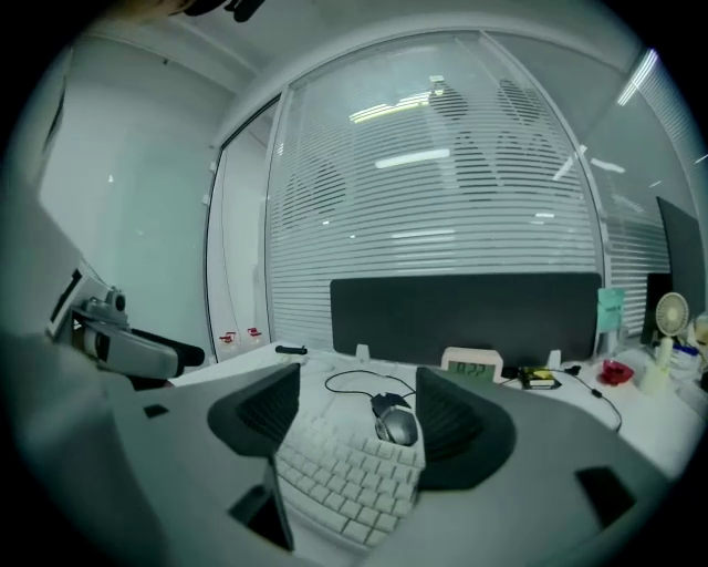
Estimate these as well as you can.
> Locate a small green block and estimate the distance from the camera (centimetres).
The camera can't see the small green block from here.
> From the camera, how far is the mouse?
19.8 cm
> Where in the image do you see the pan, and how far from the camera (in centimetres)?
I can't find the pan in this picture.
